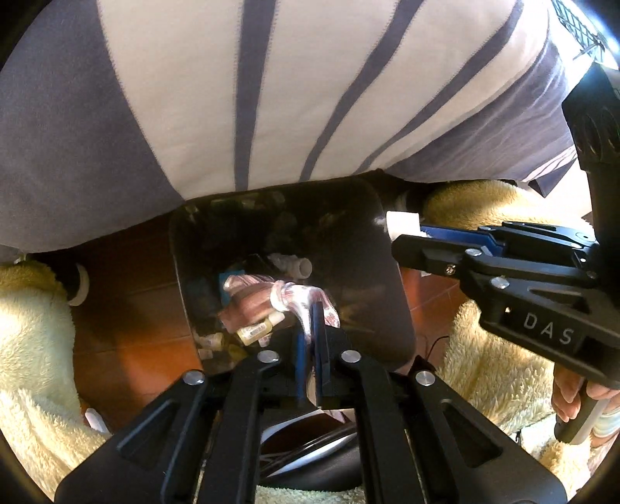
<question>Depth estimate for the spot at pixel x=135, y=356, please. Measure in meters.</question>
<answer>0.292 meters</answer>
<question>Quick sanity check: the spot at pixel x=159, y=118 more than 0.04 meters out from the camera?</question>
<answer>Yes</answer>
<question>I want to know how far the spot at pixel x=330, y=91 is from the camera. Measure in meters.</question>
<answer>0.092 meters</answer>
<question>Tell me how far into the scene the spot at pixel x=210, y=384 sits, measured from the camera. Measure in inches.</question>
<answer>2.5 inches</answer>
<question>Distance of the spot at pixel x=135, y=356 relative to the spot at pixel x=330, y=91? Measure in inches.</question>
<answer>17.5 inches</answer>
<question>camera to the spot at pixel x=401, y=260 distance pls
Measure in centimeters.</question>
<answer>12.3 centimeters</answer>
